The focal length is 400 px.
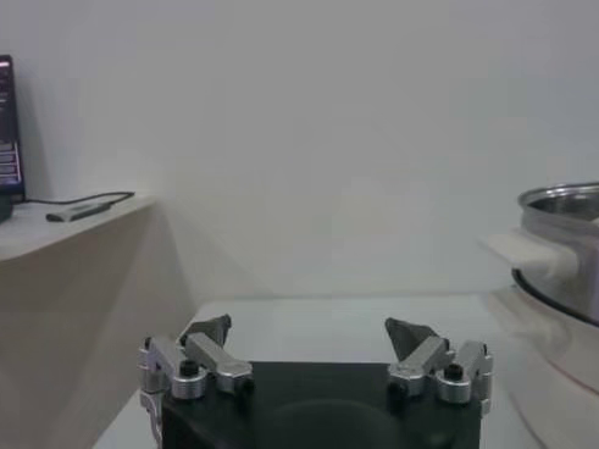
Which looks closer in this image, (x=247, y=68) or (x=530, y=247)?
(x=530, y=247)

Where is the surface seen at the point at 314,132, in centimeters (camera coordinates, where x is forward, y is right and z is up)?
(67.9, 2.5, 15.4)

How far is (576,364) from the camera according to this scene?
0.303 m

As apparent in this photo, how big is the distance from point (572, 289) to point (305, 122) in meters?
0.479

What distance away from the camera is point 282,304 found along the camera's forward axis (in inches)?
26.94

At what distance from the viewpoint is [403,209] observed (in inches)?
27.04

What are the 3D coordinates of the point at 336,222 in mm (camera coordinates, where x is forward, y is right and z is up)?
(700, 63, 3)

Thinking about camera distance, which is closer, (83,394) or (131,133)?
(131,133)

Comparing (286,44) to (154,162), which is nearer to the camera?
(286,44)

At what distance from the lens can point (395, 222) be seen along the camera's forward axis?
2.268 feet

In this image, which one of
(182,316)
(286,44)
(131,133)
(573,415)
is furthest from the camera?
(182,316)

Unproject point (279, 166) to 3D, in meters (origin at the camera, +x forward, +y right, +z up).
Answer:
(0.694, -0.034, 0.099)

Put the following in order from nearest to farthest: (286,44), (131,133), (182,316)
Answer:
(286,44) → (131,133) → (182,316)

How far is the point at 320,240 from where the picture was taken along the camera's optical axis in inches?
27.84

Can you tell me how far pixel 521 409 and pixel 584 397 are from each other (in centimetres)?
9.2

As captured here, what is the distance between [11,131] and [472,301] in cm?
84.6

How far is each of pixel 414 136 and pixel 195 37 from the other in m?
0.399

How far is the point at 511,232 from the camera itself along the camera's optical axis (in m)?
0.359

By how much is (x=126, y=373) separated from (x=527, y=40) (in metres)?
0.925

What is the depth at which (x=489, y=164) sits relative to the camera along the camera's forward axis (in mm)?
664

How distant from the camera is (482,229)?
26.83 inches

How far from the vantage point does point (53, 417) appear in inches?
32.35

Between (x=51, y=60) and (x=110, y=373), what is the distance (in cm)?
59.8
